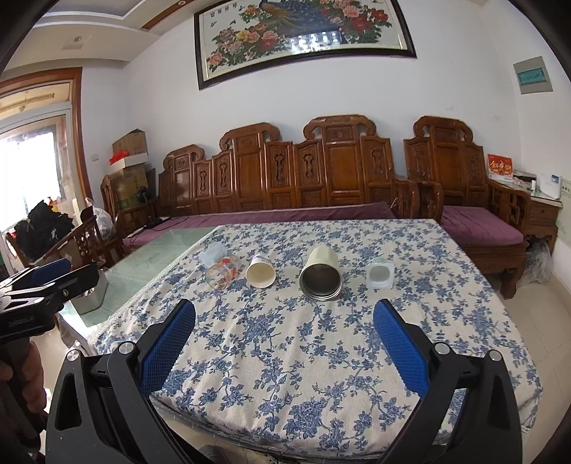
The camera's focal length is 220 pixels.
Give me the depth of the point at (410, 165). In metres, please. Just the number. 1.288
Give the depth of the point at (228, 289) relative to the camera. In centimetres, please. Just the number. 54.8
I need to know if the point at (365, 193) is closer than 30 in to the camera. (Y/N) N.
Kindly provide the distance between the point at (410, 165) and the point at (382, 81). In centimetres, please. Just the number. 65.8
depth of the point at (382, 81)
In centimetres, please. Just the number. 116.4
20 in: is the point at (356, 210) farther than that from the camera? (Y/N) Y.
